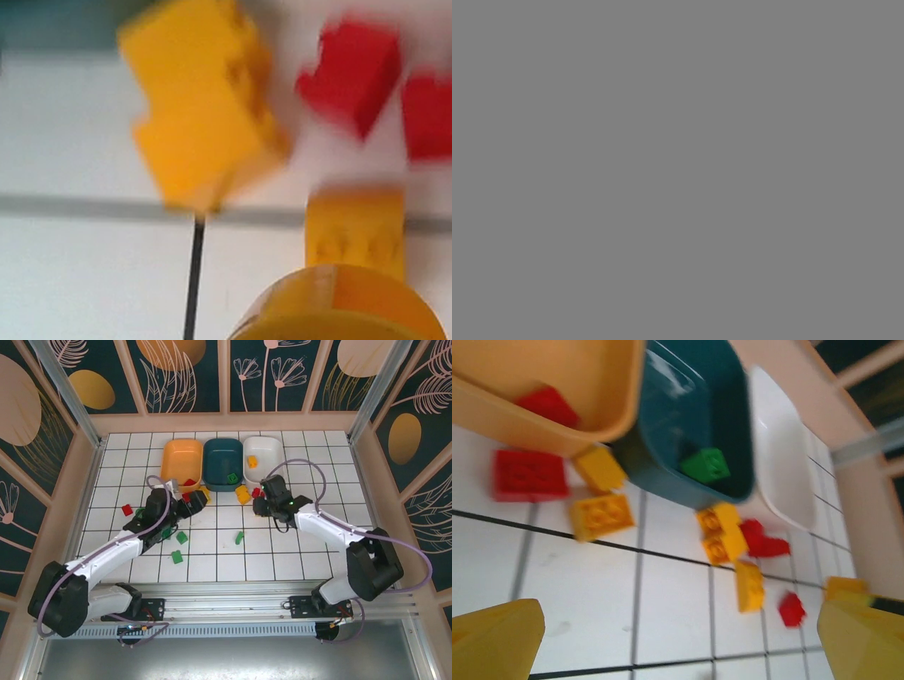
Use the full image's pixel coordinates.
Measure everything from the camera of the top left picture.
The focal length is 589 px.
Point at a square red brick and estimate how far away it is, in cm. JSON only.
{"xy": [350, 76], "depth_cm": 18.5}
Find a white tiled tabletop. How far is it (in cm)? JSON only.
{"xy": [70, 306], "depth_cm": 22.2}
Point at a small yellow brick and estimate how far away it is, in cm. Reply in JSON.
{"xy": [355, 228], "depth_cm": 18.7}
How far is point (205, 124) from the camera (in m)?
0.19
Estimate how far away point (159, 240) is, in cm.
22.0
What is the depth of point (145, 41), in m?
0.20
